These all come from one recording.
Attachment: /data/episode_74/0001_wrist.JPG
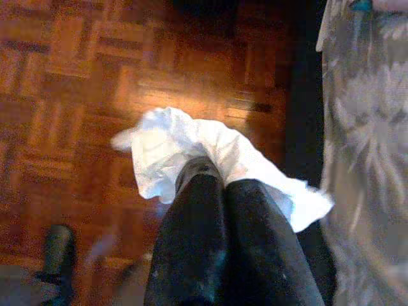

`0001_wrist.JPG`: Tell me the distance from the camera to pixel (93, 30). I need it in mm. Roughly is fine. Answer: From the lens, pixel (93, 30) is about 715 mm away.
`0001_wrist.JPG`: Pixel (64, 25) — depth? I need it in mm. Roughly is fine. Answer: The distance between the camera and pixel (64, 25) comes out to 715 mm.
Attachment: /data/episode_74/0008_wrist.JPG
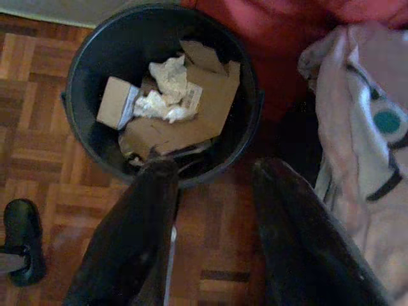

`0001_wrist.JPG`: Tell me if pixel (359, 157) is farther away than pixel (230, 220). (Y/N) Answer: Y
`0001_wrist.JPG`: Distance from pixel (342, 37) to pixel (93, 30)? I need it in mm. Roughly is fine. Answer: As the crow flies, pixel (93, 30) to pixel (342, 37) is 635 mm.
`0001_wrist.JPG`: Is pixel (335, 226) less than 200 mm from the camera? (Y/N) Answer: N
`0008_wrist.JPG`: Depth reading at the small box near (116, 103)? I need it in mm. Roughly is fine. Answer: The depth of the small box near (116, 103) is 441 mm.
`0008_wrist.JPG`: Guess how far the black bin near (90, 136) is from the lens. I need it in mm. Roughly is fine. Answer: By my estimate, the black bin near (90, 136) is 393 mm from the camera.
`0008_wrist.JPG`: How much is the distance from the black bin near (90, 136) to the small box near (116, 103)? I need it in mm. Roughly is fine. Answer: Straight-line distance, the black bin near (90, 136) to the small box near (116, 103): 81 mm.
